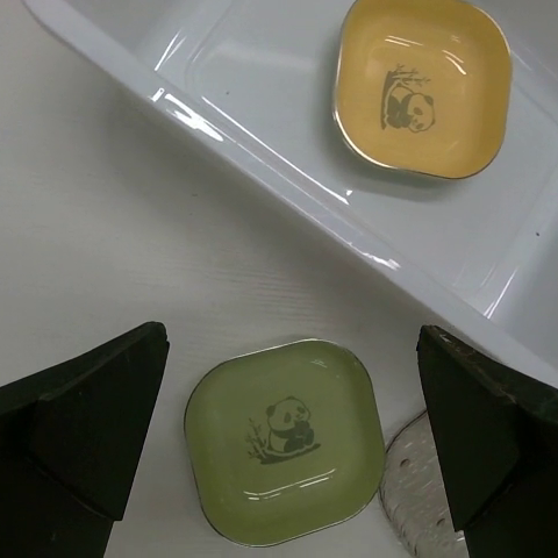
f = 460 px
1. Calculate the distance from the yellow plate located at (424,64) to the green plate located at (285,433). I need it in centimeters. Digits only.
33
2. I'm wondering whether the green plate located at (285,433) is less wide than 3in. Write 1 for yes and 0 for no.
0
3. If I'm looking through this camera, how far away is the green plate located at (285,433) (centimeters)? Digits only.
37
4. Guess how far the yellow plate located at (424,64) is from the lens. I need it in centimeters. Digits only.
38
